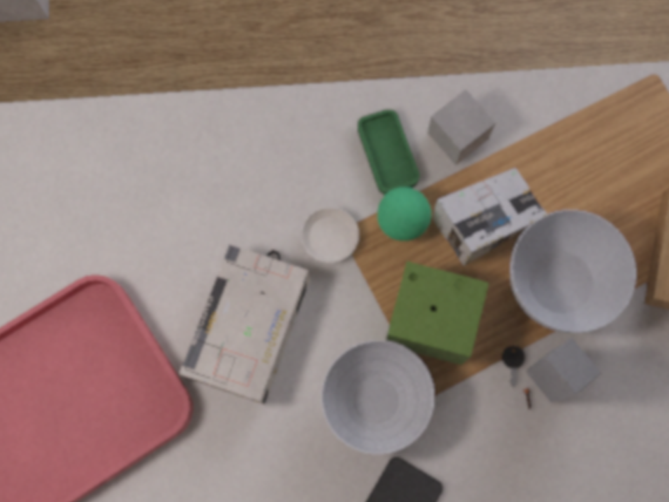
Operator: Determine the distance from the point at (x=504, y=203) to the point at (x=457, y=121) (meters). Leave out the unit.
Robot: 0.114
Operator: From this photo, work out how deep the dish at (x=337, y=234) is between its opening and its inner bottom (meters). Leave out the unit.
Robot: 0.012
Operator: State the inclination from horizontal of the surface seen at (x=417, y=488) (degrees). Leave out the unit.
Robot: 0
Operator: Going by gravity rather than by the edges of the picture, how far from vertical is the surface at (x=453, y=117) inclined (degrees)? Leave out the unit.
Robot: 90
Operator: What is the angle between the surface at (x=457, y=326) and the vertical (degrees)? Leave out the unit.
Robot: 90
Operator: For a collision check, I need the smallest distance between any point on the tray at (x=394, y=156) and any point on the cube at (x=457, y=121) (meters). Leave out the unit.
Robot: 0.030
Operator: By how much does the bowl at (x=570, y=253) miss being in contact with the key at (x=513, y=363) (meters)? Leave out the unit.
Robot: 0.044
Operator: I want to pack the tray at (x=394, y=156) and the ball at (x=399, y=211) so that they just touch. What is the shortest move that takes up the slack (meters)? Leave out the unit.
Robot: 0.009
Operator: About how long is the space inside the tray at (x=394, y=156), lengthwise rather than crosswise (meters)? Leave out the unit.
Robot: 0.094
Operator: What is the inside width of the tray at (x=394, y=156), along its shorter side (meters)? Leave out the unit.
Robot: 0.043
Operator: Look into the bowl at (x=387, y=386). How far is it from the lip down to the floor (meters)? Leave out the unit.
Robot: 0.061
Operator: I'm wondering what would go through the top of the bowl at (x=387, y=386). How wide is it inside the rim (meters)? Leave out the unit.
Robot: 0.124
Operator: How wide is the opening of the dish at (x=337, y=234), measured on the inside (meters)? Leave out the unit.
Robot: 0.067
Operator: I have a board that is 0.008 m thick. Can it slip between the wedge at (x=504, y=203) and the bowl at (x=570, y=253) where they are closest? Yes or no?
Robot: yes
